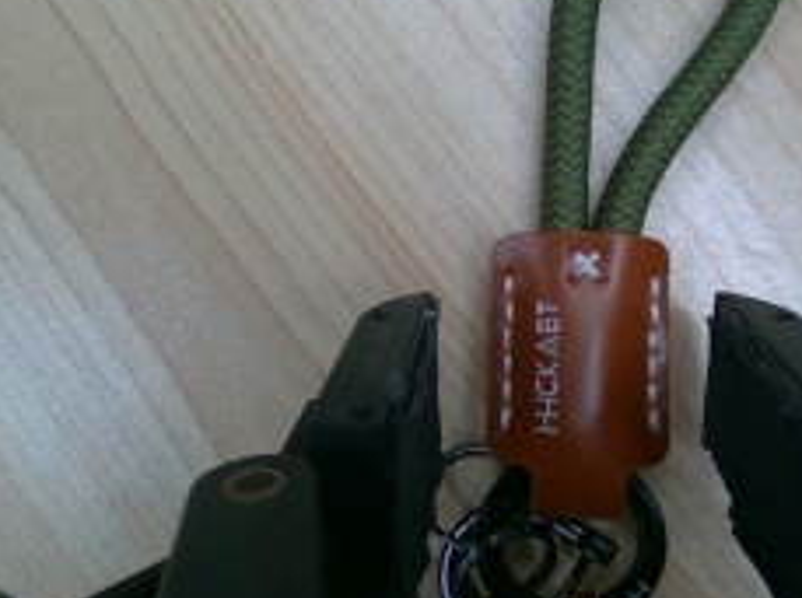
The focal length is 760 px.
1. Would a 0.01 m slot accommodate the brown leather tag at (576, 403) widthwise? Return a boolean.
false
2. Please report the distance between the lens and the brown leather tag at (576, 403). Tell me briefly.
The brown leather tag at (576, 403) has a depth from the camera of 0.103 m.
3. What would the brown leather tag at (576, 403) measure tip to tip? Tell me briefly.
The maximum extent of the brown leather tag at (576, 403) is roughly 0.039 m.
